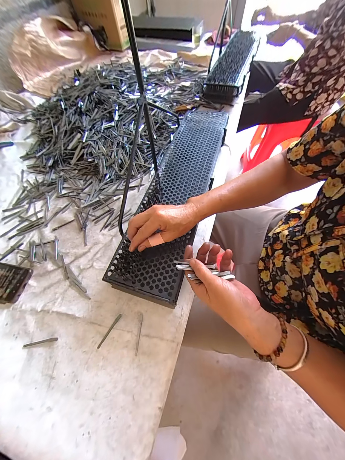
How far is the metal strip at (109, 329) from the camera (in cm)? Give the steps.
Endpoints: (121, 313), (97, 348)
Physical size ≈ 8.2 cm
Apparent size = √((121 − 97)² + (348 − 313)²) = 42 px
Focal length ≈ 160 px
Distance = focal length × physical size / apparent size = 160 × 8.2 / 42 = 31.2 cm
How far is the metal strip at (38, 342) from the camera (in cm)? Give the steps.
Endpoints: (22, 347), (58, 338)
Physical size ≈ 7.2 cm
Apparent size = √((58 − 22)² + (347 − 338)²) = 37 px
Distance = focal length × physical size / apparent size = 160 × 7.2 / 37 = 31.1 cm
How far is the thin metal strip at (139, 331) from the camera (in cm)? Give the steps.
Endpoints: (141, 312), (136, 355)
Physical size ≈ 8.4 cm
Apparent size = √((141 − 136)² + (355 − 312)²) = 43 px
Distance = focal length × physical size / apparent size = 160 × 8.4 / 43 = 31.3 cm
